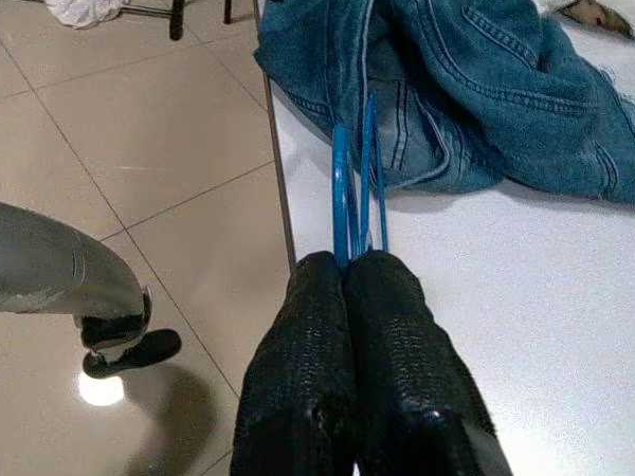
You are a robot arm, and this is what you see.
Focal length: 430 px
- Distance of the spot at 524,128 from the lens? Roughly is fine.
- approx. 29cm
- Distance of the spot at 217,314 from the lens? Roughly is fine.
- approx. 94cm
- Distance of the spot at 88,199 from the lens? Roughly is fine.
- approx. 102cm
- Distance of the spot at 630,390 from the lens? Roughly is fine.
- approx. 26cm
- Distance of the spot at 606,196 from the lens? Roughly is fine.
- approx. 33cm
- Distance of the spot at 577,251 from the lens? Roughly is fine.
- approx. 31cm
